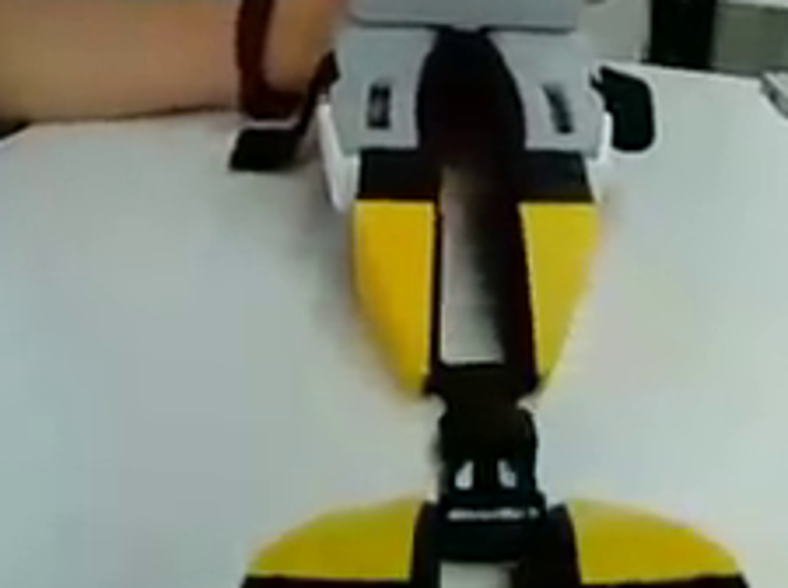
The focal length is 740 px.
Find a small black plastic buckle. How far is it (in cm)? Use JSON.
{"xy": [485, 439], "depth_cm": 14.0}
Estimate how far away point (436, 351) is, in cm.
16.7
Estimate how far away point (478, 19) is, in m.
0.23
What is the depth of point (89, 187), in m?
0.26
